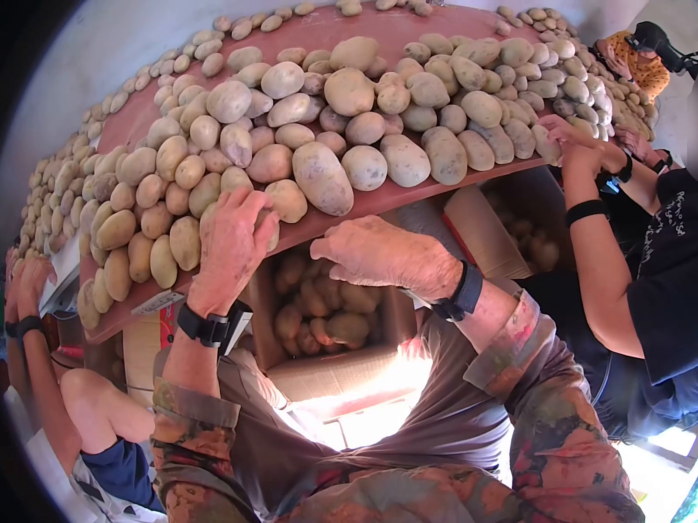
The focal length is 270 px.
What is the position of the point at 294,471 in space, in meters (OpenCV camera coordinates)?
(-0.091, 0.291, 0.287)

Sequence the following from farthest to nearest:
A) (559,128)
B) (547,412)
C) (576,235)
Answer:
(559,128), (576,235), (547,412)

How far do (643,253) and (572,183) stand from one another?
0.18 metres

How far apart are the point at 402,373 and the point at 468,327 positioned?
0.48m

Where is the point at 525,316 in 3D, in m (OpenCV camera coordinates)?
(0.175, 0.056, 0.224)

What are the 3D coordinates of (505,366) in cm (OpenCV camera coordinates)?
(15.4, 10.6, 22.0)

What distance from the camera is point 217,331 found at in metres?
0.25

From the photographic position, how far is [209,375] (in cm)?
23.6

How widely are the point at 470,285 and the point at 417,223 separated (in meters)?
0.61

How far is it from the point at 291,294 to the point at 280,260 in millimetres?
89

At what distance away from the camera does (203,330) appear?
0.23 metres

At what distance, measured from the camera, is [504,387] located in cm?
22.2

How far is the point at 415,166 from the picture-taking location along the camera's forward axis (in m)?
0.33

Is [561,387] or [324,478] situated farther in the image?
[324,478]

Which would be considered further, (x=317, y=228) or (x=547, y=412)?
(x=317, y=228)

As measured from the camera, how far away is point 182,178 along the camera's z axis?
0.30m

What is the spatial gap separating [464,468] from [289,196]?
397 millimetres

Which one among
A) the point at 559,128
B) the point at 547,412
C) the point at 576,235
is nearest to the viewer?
the point at 547,412

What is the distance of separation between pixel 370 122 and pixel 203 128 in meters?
0.23

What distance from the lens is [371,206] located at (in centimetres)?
37.2

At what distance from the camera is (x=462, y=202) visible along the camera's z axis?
0.60m

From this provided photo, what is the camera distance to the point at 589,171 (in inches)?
10.05

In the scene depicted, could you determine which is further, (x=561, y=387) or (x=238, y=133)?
(x=238, y=133)
